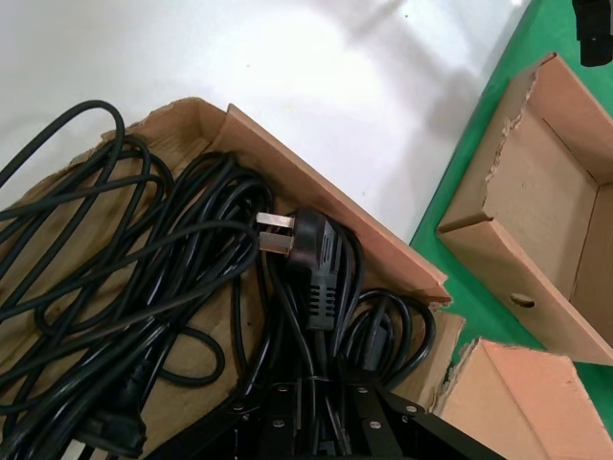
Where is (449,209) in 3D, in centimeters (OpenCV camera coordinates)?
(11.9, -1.9, 31.6)

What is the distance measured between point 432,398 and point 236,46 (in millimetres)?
292

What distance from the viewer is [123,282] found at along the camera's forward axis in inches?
8.20

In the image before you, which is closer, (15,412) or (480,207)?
(15,412)

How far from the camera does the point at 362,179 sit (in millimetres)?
315

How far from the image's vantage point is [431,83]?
1.295 feet

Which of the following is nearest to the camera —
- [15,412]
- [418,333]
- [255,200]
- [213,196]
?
[15,412]

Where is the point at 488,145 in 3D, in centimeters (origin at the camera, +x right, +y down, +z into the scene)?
(16.2, -7.8, 33.4)

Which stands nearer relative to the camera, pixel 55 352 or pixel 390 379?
pixel 55 352

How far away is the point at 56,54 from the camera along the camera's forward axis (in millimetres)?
231

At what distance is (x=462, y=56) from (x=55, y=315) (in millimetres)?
469

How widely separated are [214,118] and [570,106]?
0.396 m

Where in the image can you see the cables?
(183,278)

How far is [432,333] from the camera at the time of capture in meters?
0.247

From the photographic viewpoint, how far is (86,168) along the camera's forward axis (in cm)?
19.4

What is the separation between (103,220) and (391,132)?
9.84 inches

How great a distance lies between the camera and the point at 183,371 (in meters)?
0.214

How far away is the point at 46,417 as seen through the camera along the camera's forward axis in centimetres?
16.3
